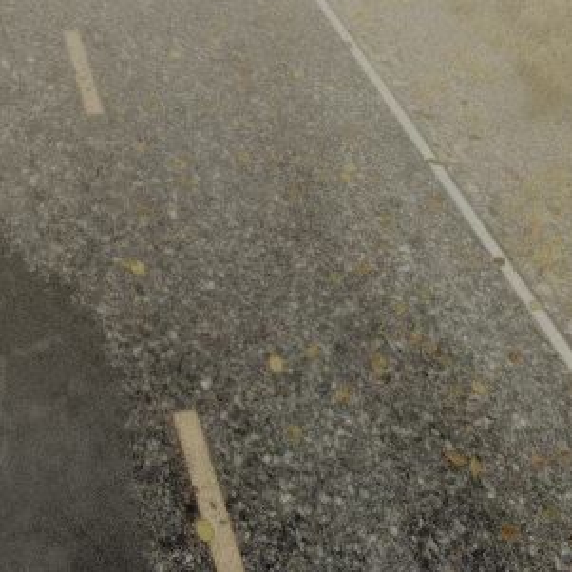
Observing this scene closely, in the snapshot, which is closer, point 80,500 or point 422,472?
point 80,500

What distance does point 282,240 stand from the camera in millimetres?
5747

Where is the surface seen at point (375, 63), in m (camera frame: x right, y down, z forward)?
(1.11, -2.86, 8.37)

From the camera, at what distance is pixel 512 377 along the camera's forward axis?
545 centimetres

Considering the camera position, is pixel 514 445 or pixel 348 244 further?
pixel 348 244

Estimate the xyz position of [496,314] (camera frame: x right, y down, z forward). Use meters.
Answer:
(1.94, 0.30, 5.91)

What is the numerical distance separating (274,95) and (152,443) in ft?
14.9

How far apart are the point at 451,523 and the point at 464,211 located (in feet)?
11.6

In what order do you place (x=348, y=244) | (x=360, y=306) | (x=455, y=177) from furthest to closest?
(x=455, y=177) > (x=348, y=244) > (x=360, y=306)

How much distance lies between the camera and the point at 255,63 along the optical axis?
7.55 m

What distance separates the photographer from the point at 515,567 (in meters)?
4.30

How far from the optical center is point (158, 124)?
638cm

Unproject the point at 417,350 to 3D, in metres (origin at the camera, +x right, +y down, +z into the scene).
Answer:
(1.10, 0.58, 5.34)

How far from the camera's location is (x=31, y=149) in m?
5.72

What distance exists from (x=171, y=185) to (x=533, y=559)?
14.2 feet

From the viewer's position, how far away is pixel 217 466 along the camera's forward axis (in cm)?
417

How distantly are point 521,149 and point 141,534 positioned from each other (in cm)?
668

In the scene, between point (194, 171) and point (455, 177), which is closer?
point (194, 171)

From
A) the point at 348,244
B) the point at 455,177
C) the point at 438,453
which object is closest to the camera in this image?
the point at 438,453

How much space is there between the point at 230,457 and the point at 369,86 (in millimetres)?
5392

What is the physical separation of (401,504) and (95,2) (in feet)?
22.1

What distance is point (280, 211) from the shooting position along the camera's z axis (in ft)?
19.7

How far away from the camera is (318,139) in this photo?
6.91 metres
